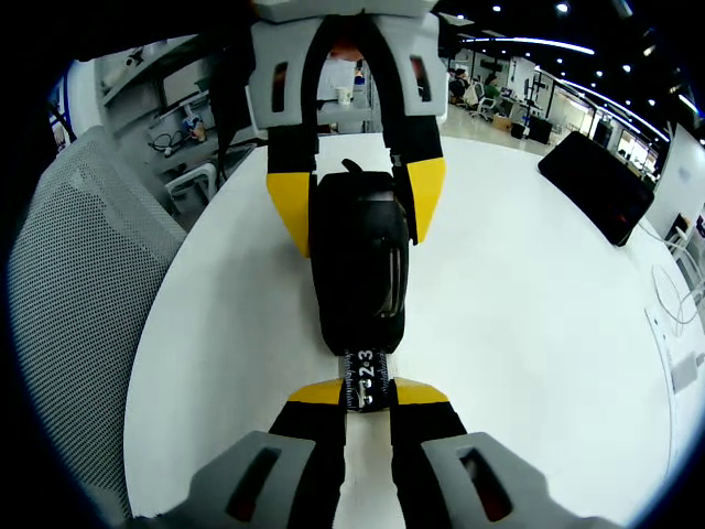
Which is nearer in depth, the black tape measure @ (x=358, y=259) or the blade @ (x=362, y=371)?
The black tape measure.
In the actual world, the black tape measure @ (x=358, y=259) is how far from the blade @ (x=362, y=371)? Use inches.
2.5 inches.
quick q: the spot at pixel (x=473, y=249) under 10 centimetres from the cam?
No.
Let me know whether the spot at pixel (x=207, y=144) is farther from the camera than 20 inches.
Yes.
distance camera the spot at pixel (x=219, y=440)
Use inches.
3.7 inches.
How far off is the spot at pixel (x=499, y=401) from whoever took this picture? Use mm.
109 millimetres.
